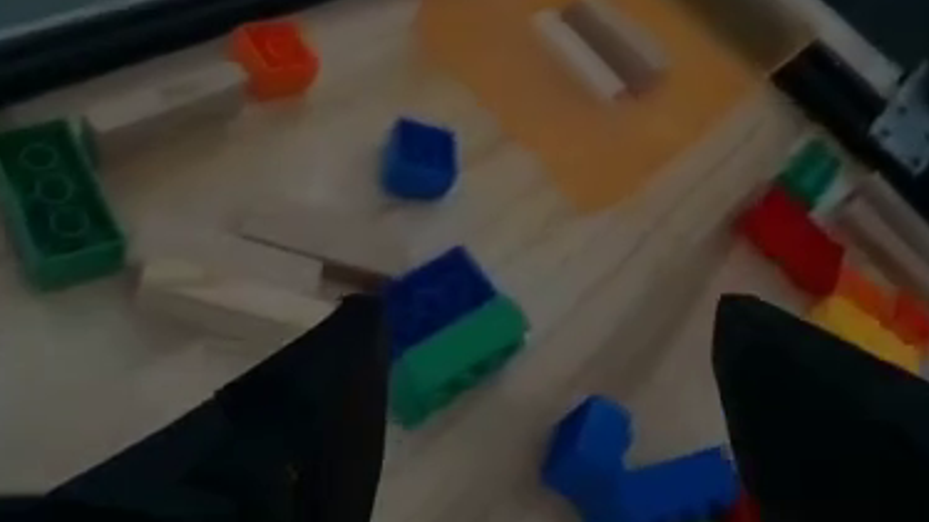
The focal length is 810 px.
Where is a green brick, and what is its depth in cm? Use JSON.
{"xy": [48, 202], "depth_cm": 30.1}
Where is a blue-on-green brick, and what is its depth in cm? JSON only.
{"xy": [455, 329], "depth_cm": 33.4}
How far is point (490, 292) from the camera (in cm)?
35.8
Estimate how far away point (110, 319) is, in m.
0.31
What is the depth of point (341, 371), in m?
0.08
